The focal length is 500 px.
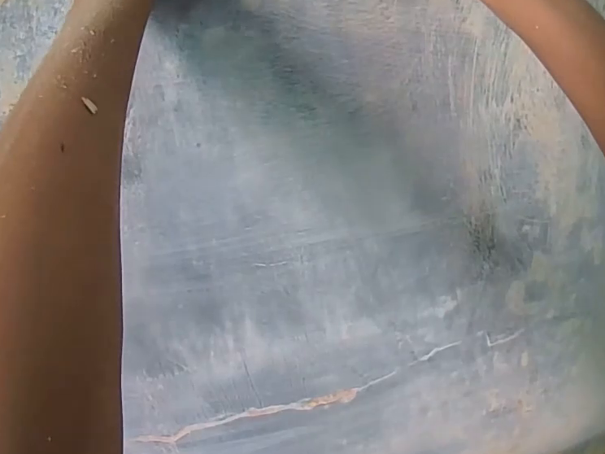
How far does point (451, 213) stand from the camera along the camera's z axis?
0.428 metres

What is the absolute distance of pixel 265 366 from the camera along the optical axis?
1.512ft

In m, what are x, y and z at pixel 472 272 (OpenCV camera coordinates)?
(0.164, 0.044, 0.464)

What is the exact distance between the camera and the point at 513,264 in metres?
0.472

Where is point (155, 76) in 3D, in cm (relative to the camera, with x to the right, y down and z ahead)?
(-10.3, -10.4, 32.7)

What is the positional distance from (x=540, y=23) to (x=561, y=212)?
0.282m

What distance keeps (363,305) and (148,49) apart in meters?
0.286

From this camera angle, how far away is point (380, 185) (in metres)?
0.402

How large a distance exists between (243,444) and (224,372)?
11.2 cm

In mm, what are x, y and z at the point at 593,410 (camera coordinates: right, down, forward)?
(465, 298, 668)

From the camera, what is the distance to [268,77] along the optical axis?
0.345 metres

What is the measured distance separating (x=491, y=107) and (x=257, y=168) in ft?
0.659

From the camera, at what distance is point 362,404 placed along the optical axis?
51.6cm

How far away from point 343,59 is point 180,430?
38.8cm

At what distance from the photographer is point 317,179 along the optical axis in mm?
390

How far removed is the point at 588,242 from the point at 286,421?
0.385 metres

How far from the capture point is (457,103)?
0.382 meters

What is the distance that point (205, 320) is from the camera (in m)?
0.424
